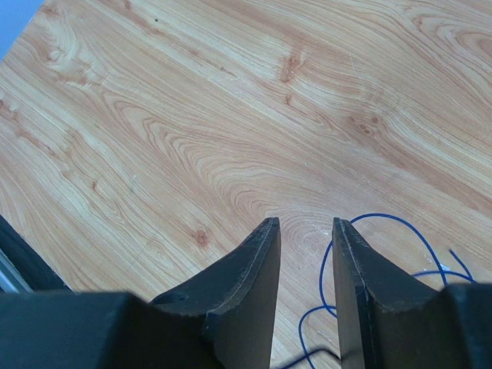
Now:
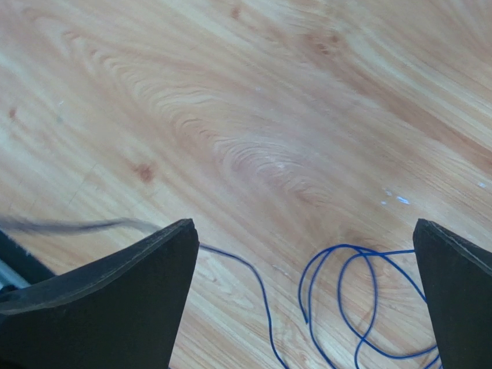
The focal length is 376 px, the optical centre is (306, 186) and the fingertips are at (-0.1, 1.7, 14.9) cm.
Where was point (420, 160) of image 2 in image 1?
[459, 228]
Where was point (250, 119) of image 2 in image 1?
[298, 191]
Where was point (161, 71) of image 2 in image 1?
[221, 149]
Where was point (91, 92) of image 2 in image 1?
[161, 167]
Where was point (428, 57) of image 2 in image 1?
[462, 134]
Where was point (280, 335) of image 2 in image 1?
out of view
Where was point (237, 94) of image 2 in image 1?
[287, 168]
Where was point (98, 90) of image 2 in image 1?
[167, 165]
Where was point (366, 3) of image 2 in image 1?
[402, 90]
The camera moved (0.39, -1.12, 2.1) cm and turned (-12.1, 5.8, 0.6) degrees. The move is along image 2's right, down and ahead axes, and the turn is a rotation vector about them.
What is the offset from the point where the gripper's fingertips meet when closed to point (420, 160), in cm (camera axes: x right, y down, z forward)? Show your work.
Match in image 1: (459, 228)
Lens distortion: small
With the camera's turn undone = (459, 228) rotated by (12.1, -5.8, -0.6) degrees = (416, 147)
Disparity in y = 147 - 160 = -13 px
Pixels from centre = 147 - 186 = -39 px
Depth = (focal length × move down - pixels from centre × move ahead) / disparity = (376 × (-1.12) - (-39) × 2.1) / (-13) = (-421.12 - (-81.9)) / (-13) = -339.22 / (-13) = 26.1 cm
Right of the camera = (x - centre x) × depth / focal length = (420 - 306) × 26.1 / 376 = 7.9 cm
Down from the camera = (y - centre y) × depth / focal length = (160 - 186) × 26.1 / 376 = -1.8 cm
Offset = (right, down, depth) - fingertips = (7.9, -1.8, 26.1) - (-0.1, 1.7, 14.9) = (8.0, -3.5, 11.2) cm
If I closed now, would that point be between the fingertips? no
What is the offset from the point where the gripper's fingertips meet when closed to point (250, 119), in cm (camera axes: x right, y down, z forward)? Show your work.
Match in image 1: (298, 191)
Lens distortion: small
With the camera's turn undone = (298, 191) rotated by (12.1, -5.8, -0.6) degrees = (259, 111)
Disparity in x = 259 - 250 = 9 px, too small to triangulate
Estimated depth ≈ 28.1 cm
Right of the camera = (x - centre x) × depth / focal length = (250 - 306) × 28.1 / 376 = -4.2 cm
Down from the camera = (y - centre y) × depth / focal length = (119 - 186) × 28.1 / 376 = -5.0 cm
Offset = (right, down, depth) - fingertips = (-4.2, -5.0, 28.1) - (-0.1, 1.7, 14.9) = (-4.1, -6.7, 13.2) cm
If I closed now, would that point be between the fingertips? no
